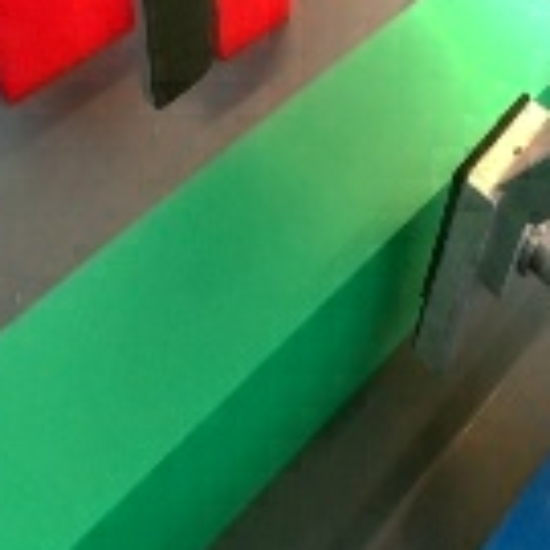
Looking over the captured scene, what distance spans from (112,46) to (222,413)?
0.142m

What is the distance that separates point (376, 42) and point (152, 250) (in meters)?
0.070

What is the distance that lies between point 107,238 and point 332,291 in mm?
82

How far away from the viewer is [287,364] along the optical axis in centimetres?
12.1

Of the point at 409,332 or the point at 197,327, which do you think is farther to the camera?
the point at 409,332

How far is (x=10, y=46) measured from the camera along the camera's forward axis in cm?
19.9

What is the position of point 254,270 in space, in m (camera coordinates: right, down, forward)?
(-0.004, 0.000, 0.124)

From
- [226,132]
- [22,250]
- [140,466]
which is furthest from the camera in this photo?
[226,132]

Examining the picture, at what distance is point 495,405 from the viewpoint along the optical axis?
0.151 meters

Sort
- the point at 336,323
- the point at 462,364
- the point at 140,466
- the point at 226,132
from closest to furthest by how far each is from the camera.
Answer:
1. the point at 140,466
2. the point at 336,323
3. the point at 462,364
4. the point at 226,132

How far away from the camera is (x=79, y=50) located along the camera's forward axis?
21.6 cm

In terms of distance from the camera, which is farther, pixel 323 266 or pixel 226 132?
pixel 226 132

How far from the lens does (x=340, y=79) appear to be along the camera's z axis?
151 mm

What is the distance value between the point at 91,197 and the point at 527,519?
136 mm

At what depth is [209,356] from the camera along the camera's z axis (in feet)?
0.377

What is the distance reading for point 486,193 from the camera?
109 millimetres

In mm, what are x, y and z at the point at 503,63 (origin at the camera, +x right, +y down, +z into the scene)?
(54, -37, 153)

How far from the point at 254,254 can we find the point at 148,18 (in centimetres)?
4.4

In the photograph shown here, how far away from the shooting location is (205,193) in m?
0.134

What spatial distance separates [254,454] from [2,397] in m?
0.049

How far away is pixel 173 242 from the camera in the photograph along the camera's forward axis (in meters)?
0.128

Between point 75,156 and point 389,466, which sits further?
point 75,156

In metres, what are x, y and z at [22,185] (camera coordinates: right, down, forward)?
(-0.076, -0.020, 0.190)
